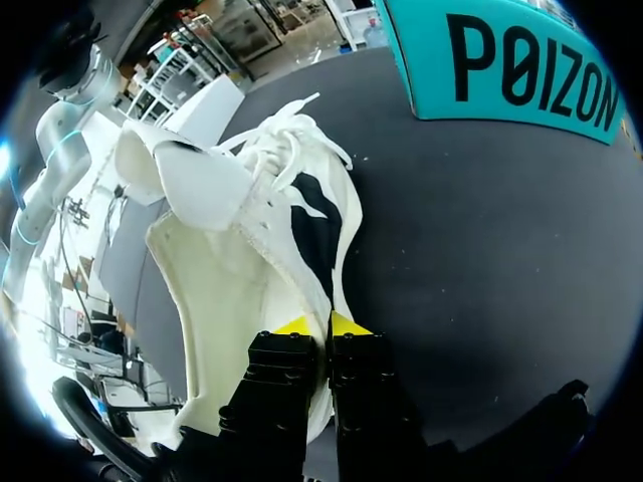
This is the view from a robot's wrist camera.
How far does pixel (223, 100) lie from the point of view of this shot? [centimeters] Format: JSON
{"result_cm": 39.3}
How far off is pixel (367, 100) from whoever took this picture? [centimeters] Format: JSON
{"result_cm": 25.2}
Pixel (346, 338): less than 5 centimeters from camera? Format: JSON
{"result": false}
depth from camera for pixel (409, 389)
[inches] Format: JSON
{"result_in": 4.8}
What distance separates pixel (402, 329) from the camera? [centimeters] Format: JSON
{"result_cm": 14.3}
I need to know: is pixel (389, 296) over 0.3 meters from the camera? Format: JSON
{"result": false}
